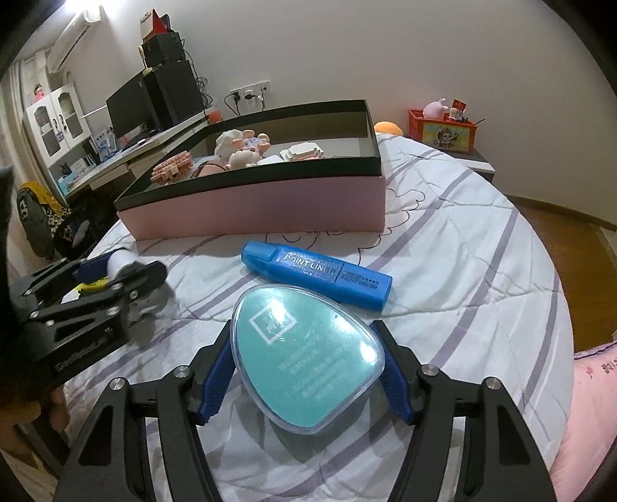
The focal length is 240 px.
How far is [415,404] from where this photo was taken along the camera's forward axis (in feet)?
0.200

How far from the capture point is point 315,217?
17.1 centimetres

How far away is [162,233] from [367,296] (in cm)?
21.2

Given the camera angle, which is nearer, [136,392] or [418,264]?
[136,392]

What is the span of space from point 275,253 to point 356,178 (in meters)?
0.071

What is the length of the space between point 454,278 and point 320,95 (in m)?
1.279

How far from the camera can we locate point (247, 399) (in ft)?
0.344

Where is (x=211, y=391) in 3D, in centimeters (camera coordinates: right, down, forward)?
(-3.2, 4.4, 7.0)

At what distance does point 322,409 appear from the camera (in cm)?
7.2

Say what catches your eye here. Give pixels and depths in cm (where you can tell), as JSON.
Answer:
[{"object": "blue highlighter pen", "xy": [316, 274], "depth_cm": 13.7}, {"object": "striped white bedsheet", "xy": [444, 247], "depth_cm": 14.4}, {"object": "clear lid", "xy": [304, 355]}]

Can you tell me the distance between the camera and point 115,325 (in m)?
0.086

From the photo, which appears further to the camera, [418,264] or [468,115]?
[468,115]

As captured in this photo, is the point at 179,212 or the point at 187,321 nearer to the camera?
the point at 187,321

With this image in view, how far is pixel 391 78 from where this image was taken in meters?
0.869

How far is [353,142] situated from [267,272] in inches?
9.47

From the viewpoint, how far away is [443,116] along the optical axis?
819 millimetres

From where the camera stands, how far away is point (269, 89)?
1035mm

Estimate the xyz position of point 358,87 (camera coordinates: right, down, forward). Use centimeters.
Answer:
(28.4, -91.4, 94.9)
